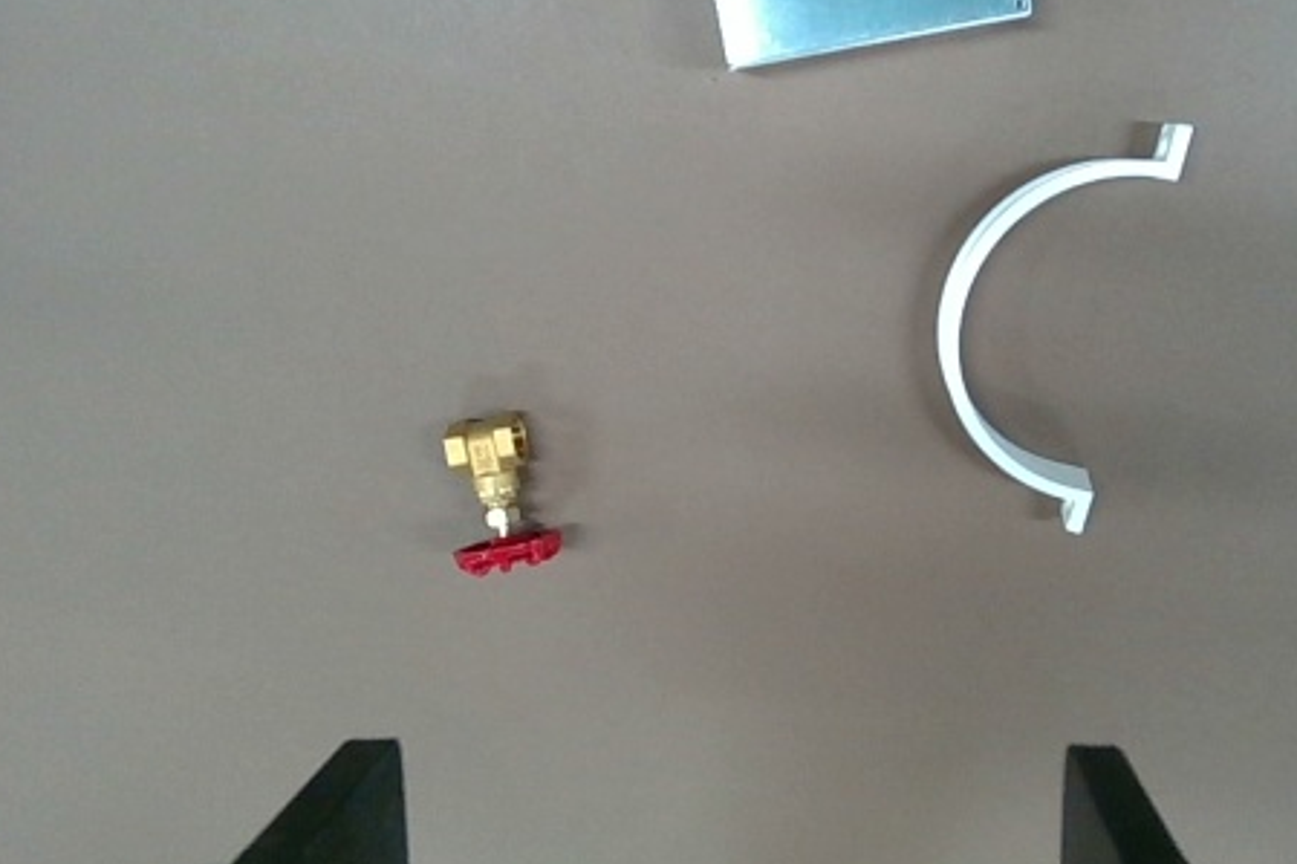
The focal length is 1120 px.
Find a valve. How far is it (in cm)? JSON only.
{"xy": [489, 449], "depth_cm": 54.0}
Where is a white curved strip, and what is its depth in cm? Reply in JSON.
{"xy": [1055, 478], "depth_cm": 54.7}
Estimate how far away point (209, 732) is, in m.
0.60
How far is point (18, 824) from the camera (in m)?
0.62
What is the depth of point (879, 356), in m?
0.55
